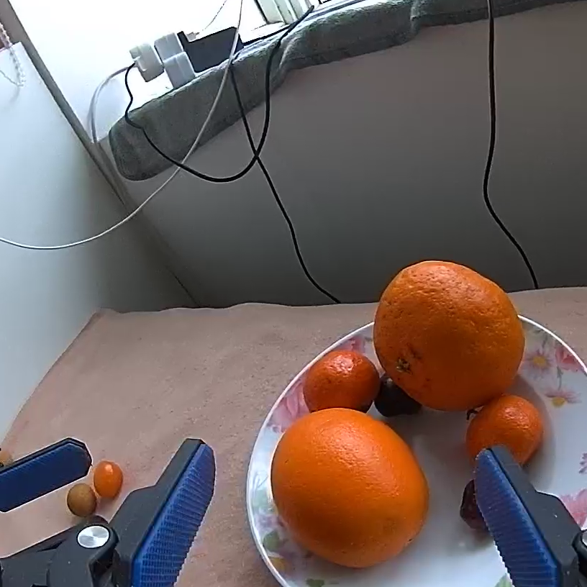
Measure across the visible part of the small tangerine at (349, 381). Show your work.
True size ~ 4.1 cm
Opposite edges: (303, 381), (380, 381)
Apparent size = 380 - 303 = 77 px
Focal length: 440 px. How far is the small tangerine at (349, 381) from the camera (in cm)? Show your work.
Distance = focal length * true size / apparent size = 440 * 4.1 / 77 = 23.4 cm
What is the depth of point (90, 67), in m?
0.481
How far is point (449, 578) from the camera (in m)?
0.164
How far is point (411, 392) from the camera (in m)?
0.211
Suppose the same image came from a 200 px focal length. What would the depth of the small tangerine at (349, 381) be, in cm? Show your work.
Distance = focal length * true size / apparent size = 200 * 4.1 / 77 = 10.6 cm
